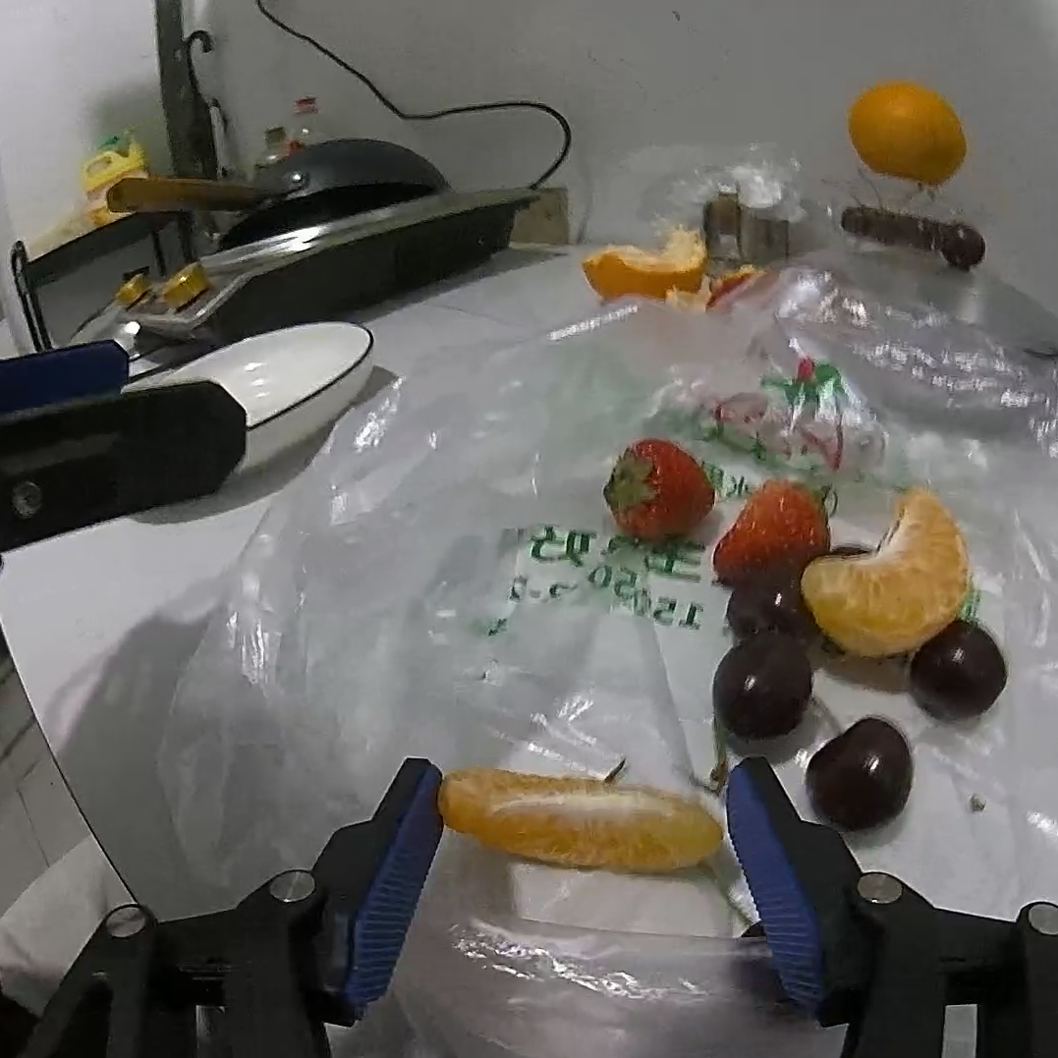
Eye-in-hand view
Pulling a string tight with the red strawberry at 655,492 as the anchor and the whole orange at 907,138 as the far end, which way does it stretch in the image, right or left?
(A) right
(B) left
Answer: (A) right
If we keep only the pixel columns to the right of the red strawberry at 655,492's center, is the whole orange at 907,138's center kept?
(A) no
(B) yes
Answer: (B) yes
A puck slides from the white bowl at 296,377 horizontally toward the right border of the image. Will it go over the image's central vertical line?
(A) no
(B) yes
Answer: (B) yes
If paint floods the photo upward from the bottom, does the red strawberry at 655,492 stay clear of it longer than the whole orange at 907,138?
(A) yes
(B) no
Answer: (B) no
After spinning the image half a turn, is the white bowl at 296,377 on the right-hand side?
(A) yes
(B) no
Answer: (A) yes
